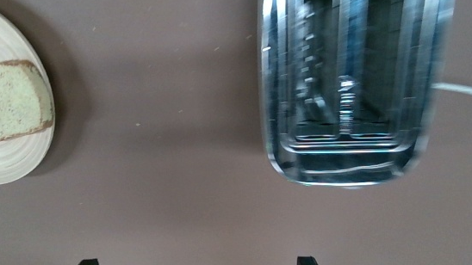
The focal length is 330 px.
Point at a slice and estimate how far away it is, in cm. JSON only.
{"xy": [9, 93], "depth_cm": 48.6}
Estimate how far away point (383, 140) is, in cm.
32.0
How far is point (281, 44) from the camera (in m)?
0.29
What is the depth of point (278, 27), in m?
0.29
